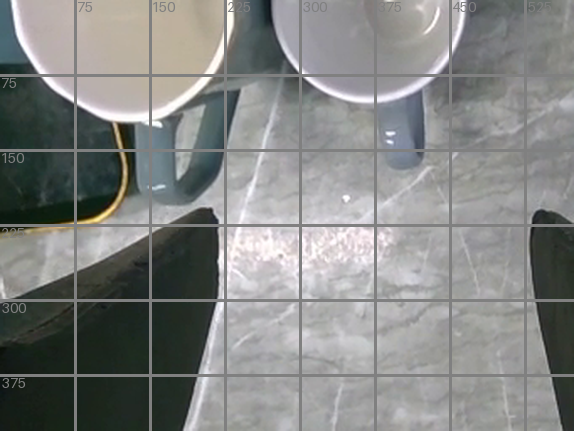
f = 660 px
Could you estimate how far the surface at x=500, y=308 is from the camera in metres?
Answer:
0.327 m
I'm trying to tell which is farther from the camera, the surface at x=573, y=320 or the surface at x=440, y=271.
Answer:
the surface at x=440, y=271
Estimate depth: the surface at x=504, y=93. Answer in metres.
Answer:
0.296 m
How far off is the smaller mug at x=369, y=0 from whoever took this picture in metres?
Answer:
0.296 m
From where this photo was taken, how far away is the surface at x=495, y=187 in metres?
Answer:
0.310 m
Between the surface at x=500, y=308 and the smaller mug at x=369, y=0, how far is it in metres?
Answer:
0.165 m
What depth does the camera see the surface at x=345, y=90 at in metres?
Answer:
0.233 m
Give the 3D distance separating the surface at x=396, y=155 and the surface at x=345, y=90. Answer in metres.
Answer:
0.037 m
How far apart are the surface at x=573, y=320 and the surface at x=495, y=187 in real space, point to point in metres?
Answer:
0.209 m
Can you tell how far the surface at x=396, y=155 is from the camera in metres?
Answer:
0.254 m
